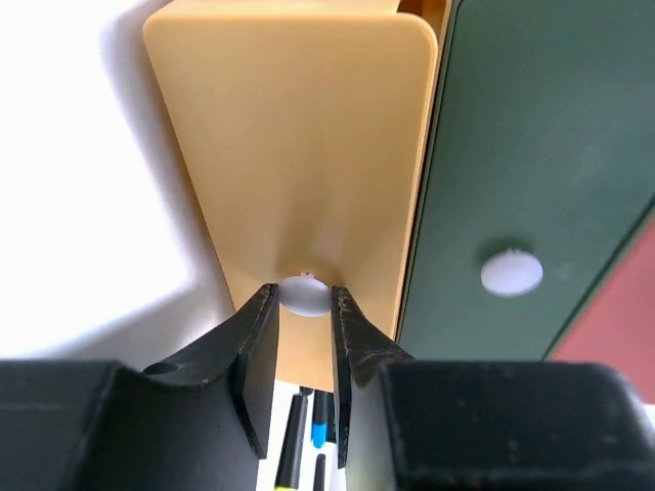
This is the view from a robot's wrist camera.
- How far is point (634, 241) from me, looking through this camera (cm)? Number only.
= 12.9
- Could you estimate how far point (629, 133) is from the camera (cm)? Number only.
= 10.4
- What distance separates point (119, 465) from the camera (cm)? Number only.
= 4.1
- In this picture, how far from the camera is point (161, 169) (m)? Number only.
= 0.117
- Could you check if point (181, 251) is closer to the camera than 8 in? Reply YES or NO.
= YES.
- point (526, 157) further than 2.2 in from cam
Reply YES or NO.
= YES.
